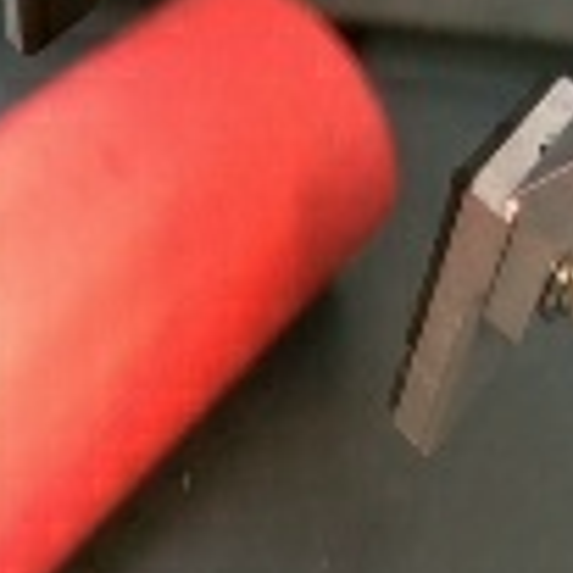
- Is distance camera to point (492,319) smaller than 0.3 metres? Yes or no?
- Yes.
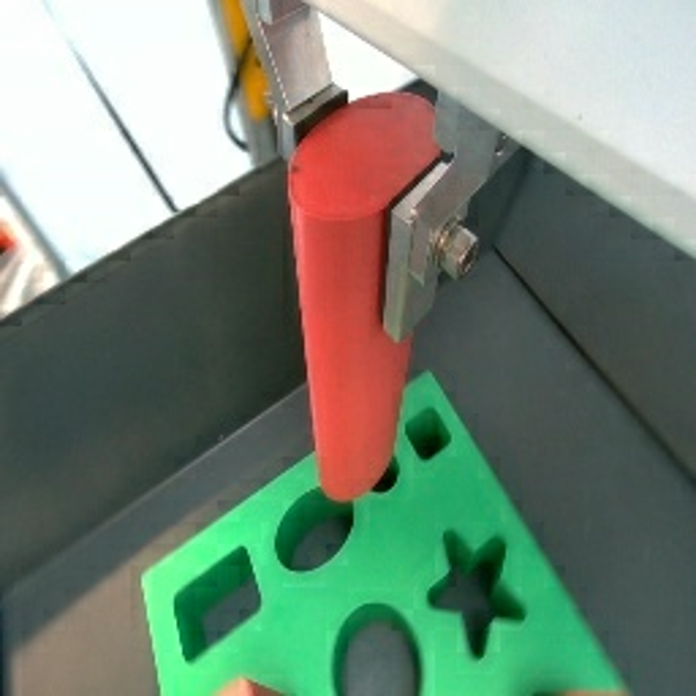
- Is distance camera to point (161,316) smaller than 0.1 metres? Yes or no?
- No.
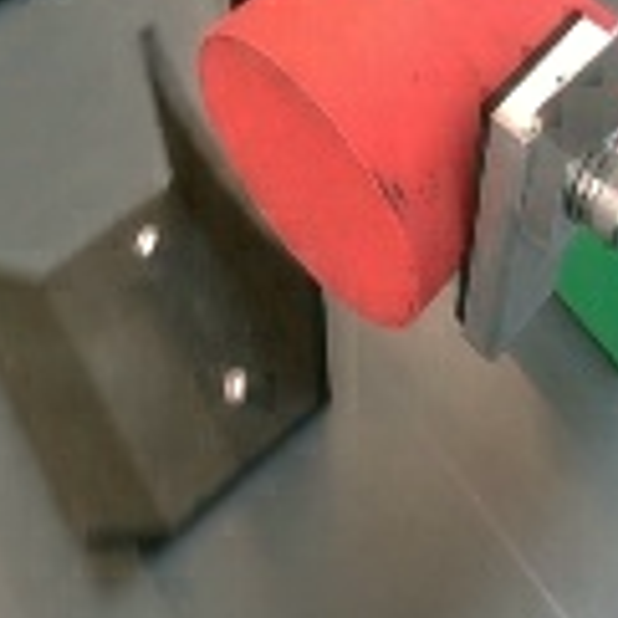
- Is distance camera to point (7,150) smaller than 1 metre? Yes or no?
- Yes.
